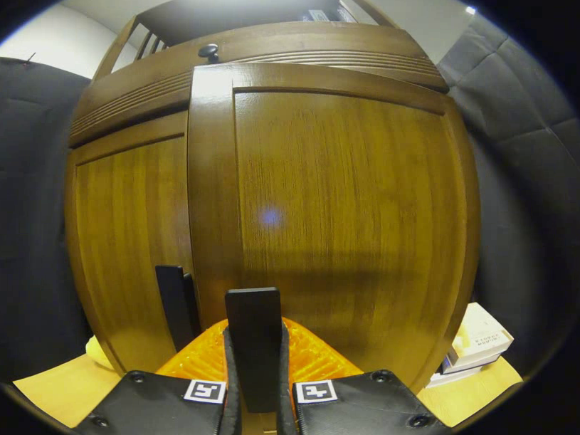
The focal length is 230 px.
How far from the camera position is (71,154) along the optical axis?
22.2 cm

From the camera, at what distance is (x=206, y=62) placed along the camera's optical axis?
0.687 ft

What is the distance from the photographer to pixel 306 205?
178mm

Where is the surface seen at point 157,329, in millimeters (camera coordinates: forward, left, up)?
(224, 165, -165)

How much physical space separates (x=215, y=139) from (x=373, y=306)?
213 mm

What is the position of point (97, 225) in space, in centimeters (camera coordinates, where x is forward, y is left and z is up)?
(22.6, 25.4, -1.0)

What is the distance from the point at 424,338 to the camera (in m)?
0.200

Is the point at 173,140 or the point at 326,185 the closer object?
the point at 326,185

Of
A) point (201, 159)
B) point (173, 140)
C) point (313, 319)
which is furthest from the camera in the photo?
point (173, 140)

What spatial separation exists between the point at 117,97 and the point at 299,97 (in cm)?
27.3

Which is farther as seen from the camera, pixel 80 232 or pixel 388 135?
pixel 80 232

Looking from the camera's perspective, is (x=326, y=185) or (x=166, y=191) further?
(x=166, y=191)

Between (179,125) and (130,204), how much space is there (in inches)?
4.75

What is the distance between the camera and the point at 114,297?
0.228 meters

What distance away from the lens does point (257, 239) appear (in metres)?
0.171

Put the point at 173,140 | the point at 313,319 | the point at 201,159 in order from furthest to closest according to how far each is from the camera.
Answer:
the point at 173,140, the point at 313,319, the point at 201,159

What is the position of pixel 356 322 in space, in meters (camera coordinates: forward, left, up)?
(0.189, -0.066, -0.111)

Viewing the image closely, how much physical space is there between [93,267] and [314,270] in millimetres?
302

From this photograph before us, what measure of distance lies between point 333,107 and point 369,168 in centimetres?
6.7

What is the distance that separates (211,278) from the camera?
156 mm

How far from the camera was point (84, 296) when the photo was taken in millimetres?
231

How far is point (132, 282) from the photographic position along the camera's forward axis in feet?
0.735

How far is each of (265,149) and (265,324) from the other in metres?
0.140
